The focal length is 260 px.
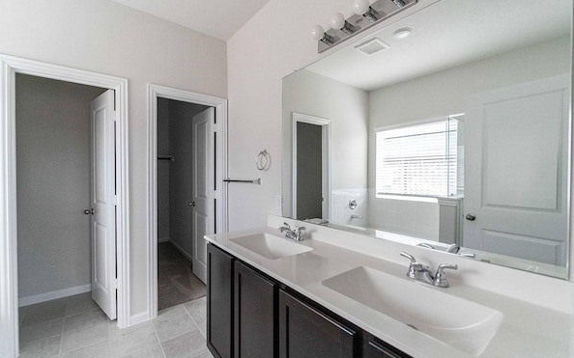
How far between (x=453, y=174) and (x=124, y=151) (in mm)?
2482

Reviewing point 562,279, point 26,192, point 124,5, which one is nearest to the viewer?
point 562,279

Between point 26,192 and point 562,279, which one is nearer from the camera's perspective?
point 562,279

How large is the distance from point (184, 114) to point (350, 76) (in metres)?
3.44

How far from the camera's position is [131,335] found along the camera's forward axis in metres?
2.18

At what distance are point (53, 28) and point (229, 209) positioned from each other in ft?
7.02

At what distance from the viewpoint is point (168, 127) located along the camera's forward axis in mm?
4955

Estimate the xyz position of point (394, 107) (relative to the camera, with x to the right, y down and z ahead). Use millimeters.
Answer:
(590, -393, 1411)

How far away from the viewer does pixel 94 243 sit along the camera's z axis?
2804 millimetres

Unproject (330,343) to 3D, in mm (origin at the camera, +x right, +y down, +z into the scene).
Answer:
(159, 611, 963)

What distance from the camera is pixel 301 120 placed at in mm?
2015

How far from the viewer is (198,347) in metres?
2.04

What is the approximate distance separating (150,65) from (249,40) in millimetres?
985

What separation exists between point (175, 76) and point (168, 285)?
243 cm

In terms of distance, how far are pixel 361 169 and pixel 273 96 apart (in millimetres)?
1100

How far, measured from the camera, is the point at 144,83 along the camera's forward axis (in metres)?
2.38

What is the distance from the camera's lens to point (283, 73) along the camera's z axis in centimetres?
213

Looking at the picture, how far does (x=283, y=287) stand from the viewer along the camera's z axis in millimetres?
1196

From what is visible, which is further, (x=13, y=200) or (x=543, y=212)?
(x=13, y=200)

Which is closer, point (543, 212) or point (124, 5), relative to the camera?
point (543, 212)

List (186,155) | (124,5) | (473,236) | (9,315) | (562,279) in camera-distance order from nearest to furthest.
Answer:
(562,279), (473,236), (9,315), (124,5), (186,155)

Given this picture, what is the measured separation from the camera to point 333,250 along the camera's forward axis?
5.22 feet

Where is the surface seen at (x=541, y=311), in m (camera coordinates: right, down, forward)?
(0.89, 0.46, 0.91)
